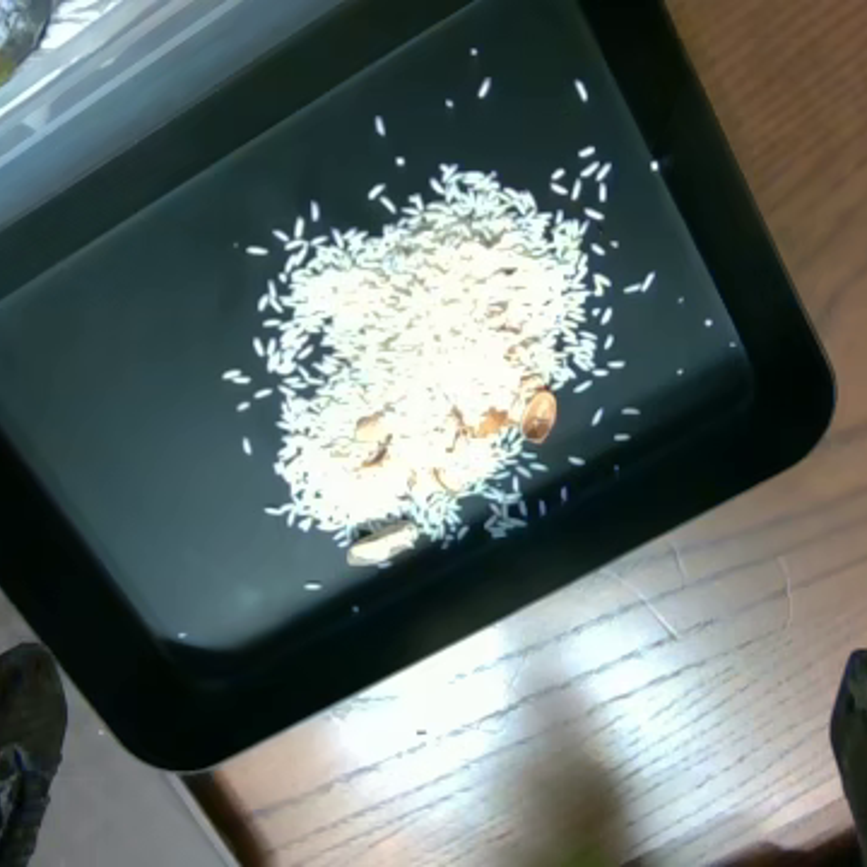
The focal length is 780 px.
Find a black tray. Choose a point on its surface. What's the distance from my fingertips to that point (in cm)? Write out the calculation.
Where the fingertips would meet: pixel (436, 717), depth ≈ 9.5 cm
Black tray: pixel (46, 396), depth ≈ 28.1 cm
Ahead = object depth - fingertip depth = 28.1 - 9.5 = 18.6 cm
Right of the fingertips ≈ -14.1 cm
Down from the fingertips ≈ -4.7 cm
Distance = √(ahead² + right² + down²) = √(18.6² + (-14.1)² + (-4.7)²) = 23.8 cm
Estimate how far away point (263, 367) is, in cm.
27.8
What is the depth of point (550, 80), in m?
0.26
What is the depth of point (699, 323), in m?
0.28
